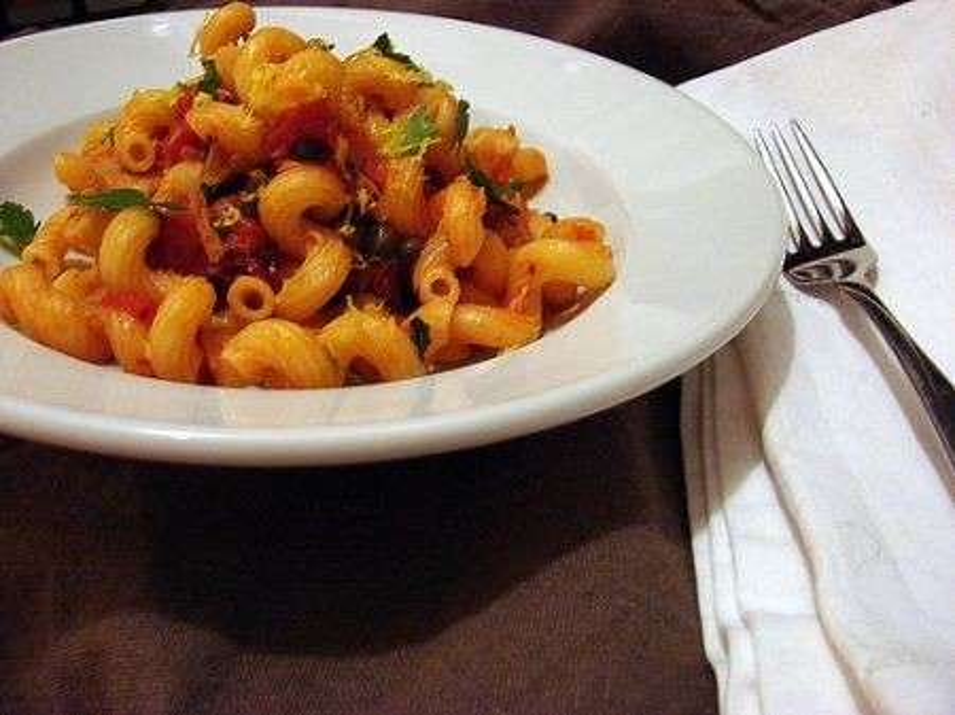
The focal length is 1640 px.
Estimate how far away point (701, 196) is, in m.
0.450
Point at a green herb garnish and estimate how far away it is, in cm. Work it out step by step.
Location: (119, 200)
Endpoints: (68, 196), (183, 206)
Span in the image = √((183 - 68)² + (206 - 196)²) = 115 px
True span ≈ 3.1 cm
Distance from the camera = focal length × true span / span in the image = 1640 × 3.1 / 115 = 44.2 cm
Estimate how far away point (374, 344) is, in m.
0.409
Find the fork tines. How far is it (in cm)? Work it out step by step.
Location: (807, 196)
Endpoints: (773, 126), (839, 249)
Span in the image = √((839 - 773)² + (249 - 126)²) = 140 px
True span ≈ 4.0 cm
Distance from the camera = focal length × true span / span in the image = 1640 × 4.0 / 140 = 46.9 cm
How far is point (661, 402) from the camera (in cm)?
42.9
